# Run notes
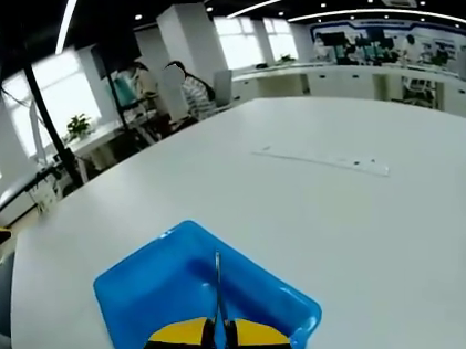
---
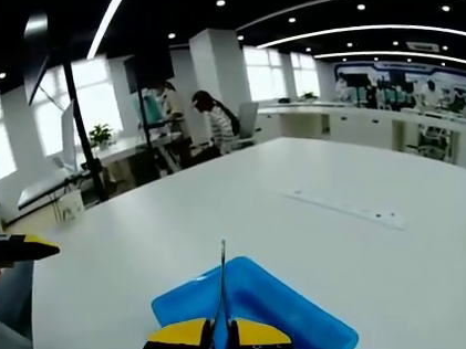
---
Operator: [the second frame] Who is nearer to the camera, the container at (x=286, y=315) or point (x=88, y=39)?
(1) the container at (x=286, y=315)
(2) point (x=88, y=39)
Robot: (1)
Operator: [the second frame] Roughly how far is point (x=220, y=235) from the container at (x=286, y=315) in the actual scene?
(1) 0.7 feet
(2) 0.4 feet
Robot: (1)
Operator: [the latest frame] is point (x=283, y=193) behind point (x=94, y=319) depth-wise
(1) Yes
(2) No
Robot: (1)
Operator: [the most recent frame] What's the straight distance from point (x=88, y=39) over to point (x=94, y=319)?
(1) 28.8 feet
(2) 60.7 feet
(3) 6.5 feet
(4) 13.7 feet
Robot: (4)
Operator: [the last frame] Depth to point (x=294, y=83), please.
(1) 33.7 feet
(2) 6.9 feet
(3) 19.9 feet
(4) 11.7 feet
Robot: (3)
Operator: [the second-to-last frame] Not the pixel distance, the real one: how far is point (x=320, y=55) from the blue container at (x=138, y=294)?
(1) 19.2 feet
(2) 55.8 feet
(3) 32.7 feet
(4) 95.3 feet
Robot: (1)
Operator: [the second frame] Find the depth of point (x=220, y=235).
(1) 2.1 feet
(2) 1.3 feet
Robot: (2)
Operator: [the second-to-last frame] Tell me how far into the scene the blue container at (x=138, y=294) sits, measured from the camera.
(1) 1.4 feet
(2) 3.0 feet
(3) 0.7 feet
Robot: (3)
